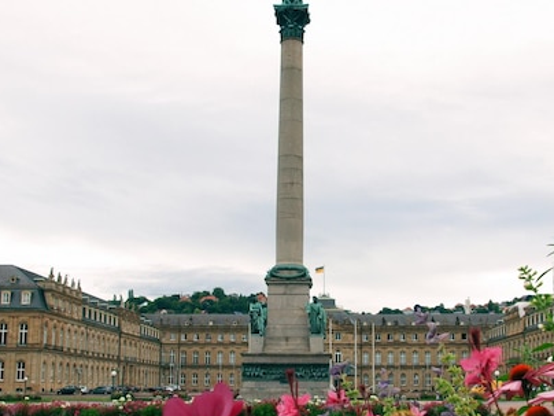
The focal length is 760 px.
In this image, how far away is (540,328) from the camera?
254cm

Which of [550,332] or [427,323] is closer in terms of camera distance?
[550,332]

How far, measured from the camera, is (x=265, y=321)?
116 feet

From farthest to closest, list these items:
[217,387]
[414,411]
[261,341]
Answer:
[261,341], [414,411], [217,387]

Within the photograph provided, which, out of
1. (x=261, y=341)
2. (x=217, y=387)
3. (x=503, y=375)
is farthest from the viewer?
(x=261, y=341)

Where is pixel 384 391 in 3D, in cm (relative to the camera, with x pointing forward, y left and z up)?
(379, -54, -93)

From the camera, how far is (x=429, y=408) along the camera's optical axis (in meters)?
2.89

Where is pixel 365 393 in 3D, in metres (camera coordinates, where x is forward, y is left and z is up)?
(3.42, -0.40, -0.84)

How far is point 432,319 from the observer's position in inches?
136

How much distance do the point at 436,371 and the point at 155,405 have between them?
27.6 meters

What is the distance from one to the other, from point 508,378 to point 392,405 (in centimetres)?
109

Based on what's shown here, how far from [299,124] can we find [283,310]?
31.3 ft

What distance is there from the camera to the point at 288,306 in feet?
117

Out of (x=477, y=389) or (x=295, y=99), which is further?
(x=295, y=99)

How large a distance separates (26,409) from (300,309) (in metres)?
12.8

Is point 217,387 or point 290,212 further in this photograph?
point 290,212

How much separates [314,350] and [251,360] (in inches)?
115

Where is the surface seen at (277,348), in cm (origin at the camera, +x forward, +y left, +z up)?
(3507, -4, -648)

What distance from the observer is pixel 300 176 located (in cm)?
3802

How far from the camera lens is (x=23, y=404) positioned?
113 feet

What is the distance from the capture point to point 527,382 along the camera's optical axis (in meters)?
2.37

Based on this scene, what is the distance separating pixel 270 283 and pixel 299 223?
3.42m

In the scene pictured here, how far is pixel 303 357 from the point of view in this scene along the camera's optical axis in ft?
113
